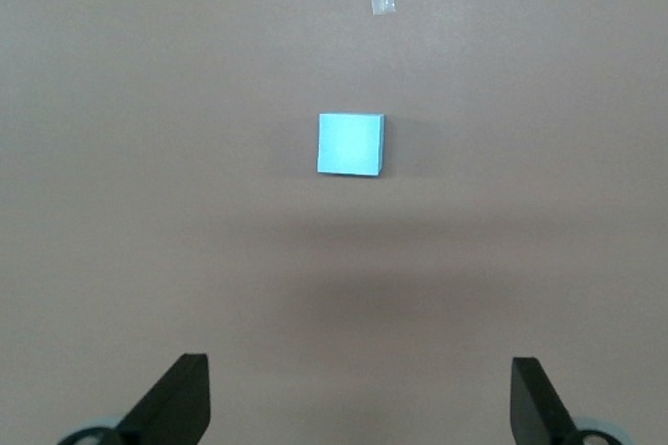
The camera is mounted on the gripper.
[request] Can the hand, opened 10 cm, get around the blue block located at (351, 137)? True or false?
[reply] true
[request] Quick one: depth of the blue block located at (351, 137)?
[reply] 52.0 cm
